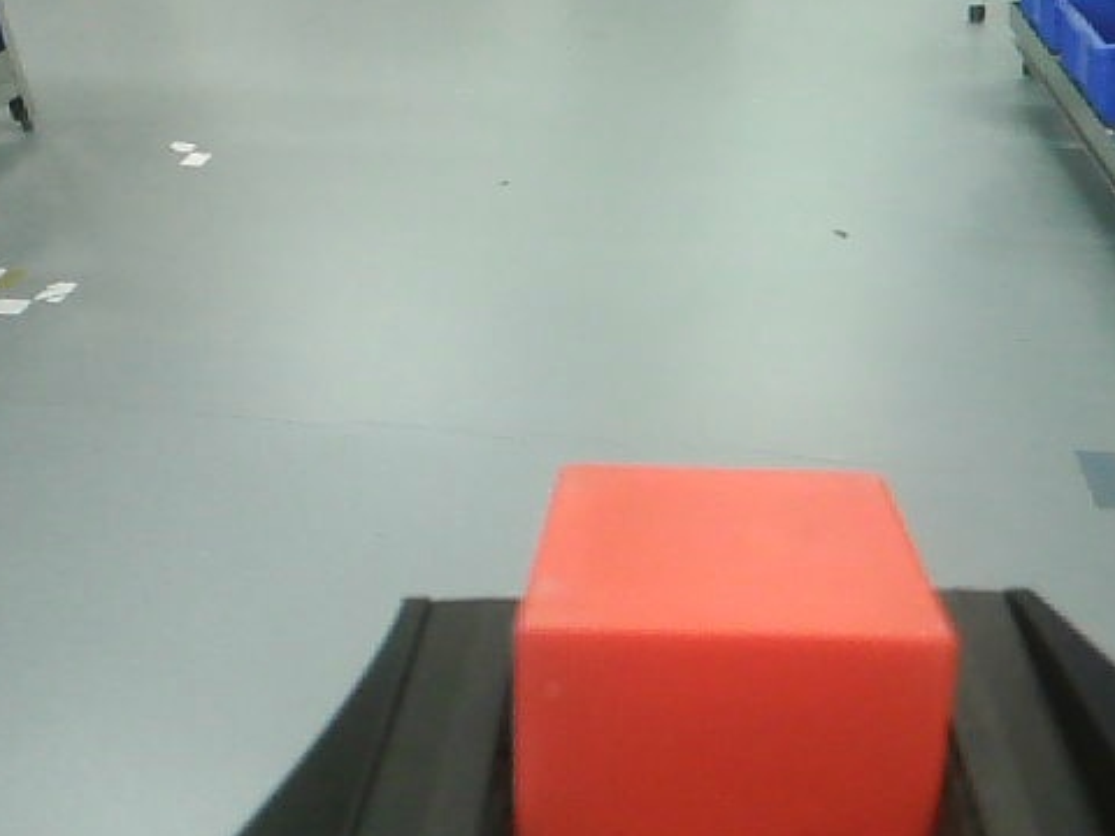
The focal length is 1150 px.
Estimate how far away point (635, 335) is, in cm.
200.4
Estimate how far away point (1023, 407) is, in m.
1.727
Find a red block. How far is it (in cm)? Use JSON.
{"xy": [739, 649], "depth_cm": 8.3}
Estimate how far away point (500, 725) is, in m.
0.095
